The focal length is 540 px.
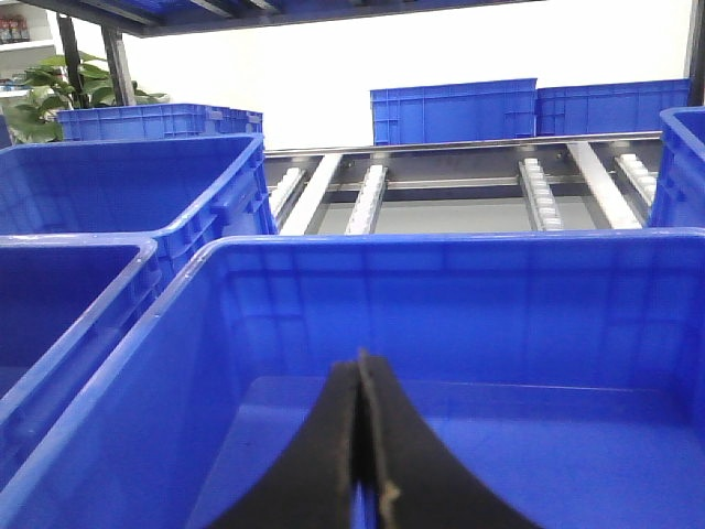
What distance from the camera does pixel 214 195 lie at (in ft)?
1.989

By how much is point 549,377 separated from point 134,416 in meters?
0.357

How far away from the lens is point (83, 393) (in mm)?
331

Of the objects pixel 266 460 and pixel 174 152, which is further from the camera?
pixel 174 152

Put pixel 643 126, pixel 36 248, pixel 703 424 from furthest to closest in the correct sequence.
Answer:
pixel 643 126 → pixel 36 248 → pixel 703 424

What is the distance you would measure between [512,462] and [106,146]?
2.340 feet

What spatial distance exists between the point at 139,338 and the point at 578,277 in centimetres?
34.4

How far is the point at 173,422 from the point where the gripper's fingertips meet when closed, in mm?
336

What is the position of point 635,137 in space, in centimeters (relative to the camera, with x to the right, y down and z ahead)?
(55.3, -22.2, 105.8)

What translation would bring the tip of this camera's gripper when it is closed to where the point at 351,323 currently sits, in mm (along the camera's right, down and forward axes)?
(0, 35, 392)

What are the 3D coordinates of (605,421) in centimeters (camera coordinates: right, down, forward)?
(22.0, 14.6, 47.1)

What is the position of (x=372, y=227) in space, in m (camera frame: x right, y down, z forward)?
(0.040, -0.041, 0.915)

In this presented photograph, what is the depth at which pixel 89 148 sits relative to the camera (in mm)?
836

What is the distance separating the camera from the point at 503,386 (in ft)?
1.694

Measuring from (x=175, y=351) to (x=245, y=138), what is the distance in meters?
0.442

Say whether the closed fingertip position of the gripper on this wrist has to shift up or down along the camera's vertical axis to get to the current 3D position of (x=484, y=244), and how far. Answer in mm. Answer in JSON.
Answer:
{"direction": "up", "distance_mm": 38}

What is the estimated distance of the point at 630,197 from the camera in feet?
3.080

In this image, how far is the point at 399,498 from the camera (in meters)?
0.067

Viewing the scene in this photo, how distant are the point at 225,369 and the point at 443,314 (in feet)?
0.675

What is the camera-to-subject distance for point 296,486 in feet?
0.230

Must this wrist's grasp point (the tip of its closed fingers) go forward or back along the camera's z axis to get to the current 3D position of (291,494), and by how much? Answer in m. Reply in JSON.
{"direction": "back", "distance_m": 0.048}

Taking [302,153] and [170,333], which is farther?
[302,153]

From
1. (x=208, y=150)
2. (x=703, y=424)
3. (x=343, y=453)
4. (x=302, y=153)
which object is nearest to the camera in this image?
(x=343, y=453)

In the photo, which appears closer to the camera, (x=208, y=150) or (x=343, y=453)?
(x=343, y=453)

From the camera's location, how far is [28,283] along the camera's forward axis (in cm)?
55.0

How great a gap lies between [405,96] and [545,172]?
54.1cm

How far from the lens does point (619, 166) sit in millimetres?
1002
